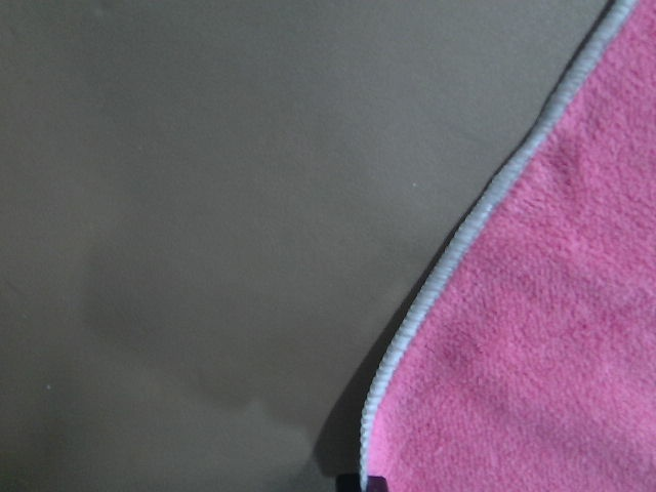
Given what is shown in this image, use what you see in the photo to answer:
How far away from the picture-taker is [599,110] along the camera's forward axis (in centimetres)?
14.5

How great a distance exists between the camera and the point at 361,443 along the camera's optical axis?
163 mm

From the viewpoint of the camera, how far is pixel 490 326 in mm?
155

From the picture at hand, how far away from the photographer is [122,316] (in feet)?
0.523

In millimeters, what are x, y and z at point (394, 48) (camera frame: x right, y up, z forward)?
(20, 62, 147)

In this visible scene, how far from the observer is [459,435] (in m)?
0.160

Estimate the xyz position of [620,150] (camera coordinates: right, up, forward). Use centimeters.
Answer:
(9.0, 3.0, 14.6)

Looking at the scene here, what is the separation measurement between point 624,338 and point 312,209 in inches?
4.28

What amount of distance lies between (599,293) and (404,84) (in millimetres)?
90

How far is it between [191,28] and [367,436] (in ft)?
0.467

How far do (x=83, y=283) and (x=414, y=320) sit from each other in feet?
0.362

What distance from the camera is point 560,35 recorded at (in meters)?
0.146

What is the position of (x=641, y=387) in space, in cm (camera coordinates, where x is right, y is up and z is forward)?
(10.2, -4.6, 15.5)

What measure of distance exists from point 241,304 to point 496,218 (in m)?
0.087

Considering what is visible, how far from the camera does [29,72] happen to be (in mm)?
150

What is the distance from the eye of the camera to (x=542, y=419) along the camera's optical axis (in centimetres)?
15.7

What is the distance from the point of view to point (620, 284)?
0.489ft
